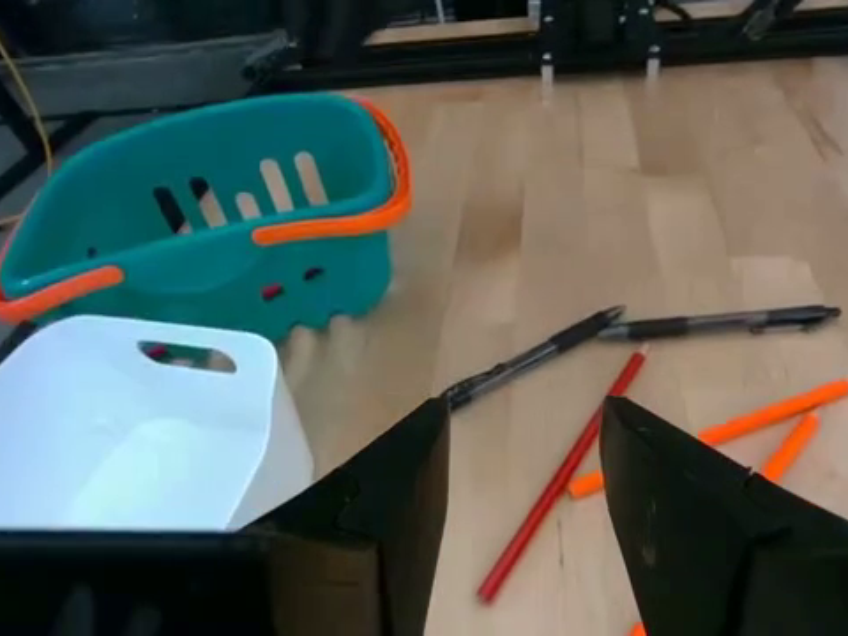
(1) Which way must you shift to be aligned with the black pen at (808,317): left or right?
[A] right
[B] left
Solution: [A] right
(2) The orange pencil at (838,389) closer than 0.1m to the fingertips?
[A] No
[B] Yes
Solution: [A] No
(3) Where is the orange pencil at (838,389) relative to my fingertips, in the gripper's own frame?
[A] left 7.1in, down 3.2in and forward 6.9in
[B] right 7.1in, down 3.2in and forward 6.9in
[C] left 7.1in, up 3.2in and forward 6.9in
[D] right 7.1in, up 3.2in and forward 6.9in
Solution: [B] right 7.1in, down 3.2in and forward 6.9in
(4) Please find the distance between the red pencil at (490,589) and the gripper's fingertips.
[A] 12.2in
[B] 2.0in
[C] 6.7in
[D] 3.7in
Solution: [C] 6.7in
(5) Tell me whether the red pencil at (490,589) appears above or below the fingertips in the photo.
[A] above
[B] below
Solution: [B] below
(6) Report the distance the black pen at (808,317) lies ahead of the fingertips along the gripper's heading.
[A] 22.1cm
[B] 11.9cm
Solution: [A] 22.1cm
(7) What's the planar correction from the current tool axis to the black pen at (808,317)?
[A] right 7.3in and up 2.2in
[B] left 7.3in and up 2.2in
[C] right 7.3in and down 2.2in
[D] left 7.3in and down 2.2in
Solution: [C] right 7.3in and down 2.2in
